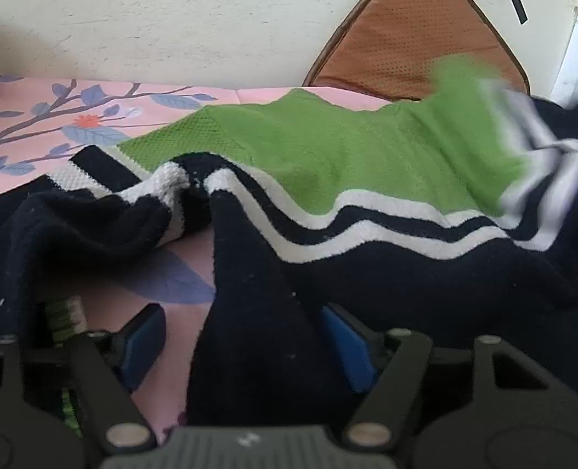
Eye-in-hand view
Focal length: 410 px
Is it pixel (281, 193) or pixel (103, 40) that's farther from the camera?
a) pixel (103, 40) b) pixel (281, 193)
Answer:
a) pixel (103, 40)
Depth reading at pixel (387, 219)?
a) 8.9 in b) 4.6 in c) 2.4 in
Answer:
a) 8.9 in
quick q: pixel (261, 51) under 32 in from the cam?
a) No b) Yes
Answer:
b) Yes
How far back from the lens is pixel (325, 176)?
a) 9.9 in b) 21.3 in c) 45.7 in
Answer:
a) 9.9 in
Which is more close to camera, pixel (331, 40) or pixel (103, 143)?
a) pixel (331, 40) b) pixel (103, 143)
Answer:
b) pixel (103, 143)
Calculate the distance from pixel (261, 51) to pixel (103, 143).
a) 8.6 in b) 5.2 in c) 14.0 in
Answer:
a) 8.6 in
need distance pixel (281, 193) to pixel (103, 40)
a) 19.0 in b) 10.6 in
Answer:
b) 10.6 in
